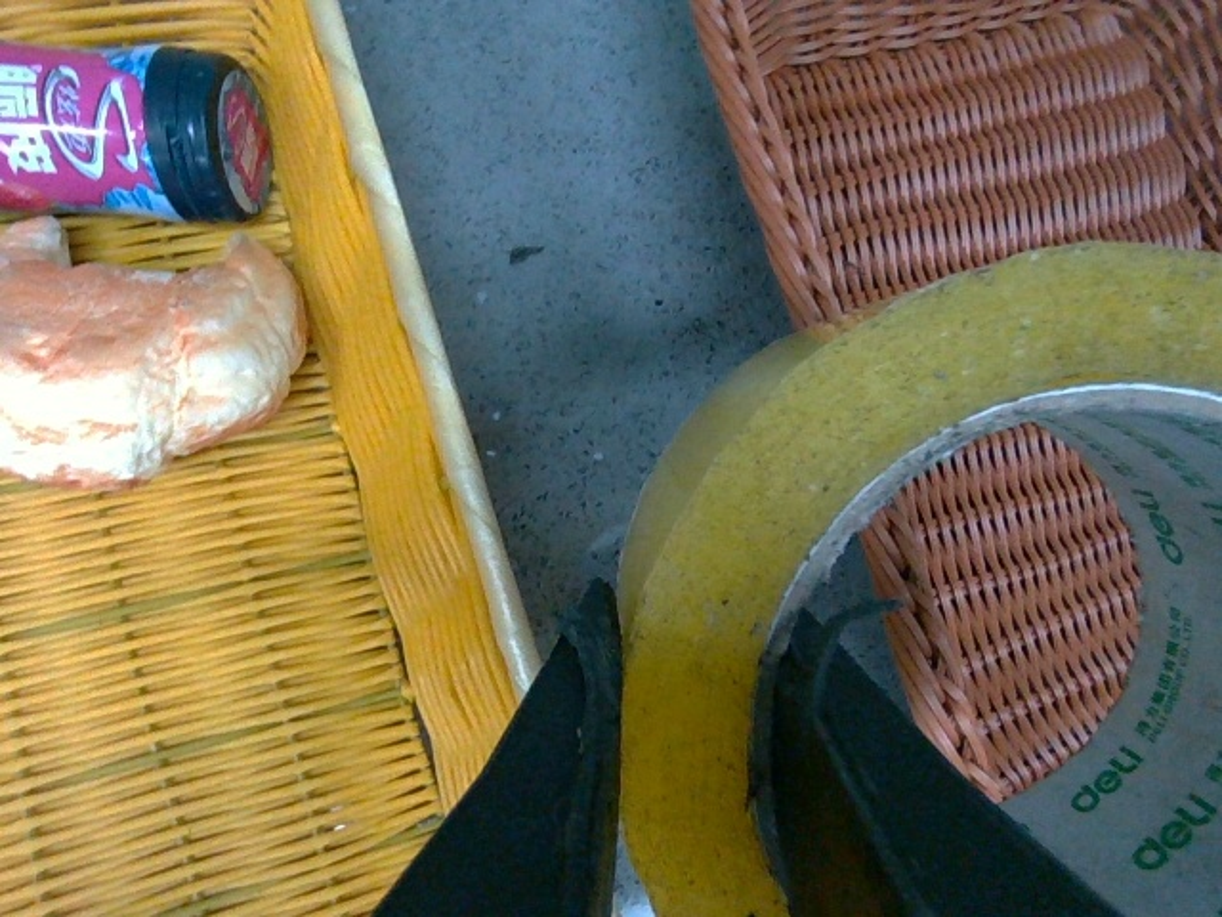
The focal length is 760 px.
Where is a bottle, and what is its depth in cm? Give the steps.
Location: (105, 134)
Edge pixels: (132, 213), (138, 49)
Size in pixels = √((138 - 132)² + (213 - 49)²) = 164 px
Physical size ≈ 4.4 cm
Depth = focal length × physical size / size in pixels = 760 × 4.4 / 164 = 20.4 cm
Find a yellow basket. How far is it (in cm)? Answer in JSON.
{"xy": [191, 669], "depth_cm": 22.9}
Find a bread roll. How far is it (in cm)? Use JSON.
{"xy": [134, 373], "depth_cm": 19.5}
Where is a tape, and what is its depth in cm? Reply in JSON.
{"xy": [707, 612], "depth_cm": 8.3}
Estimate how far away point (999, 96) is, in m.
0.295
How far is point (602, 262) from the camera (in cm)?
27.9
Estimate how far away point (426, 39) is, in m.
0.283
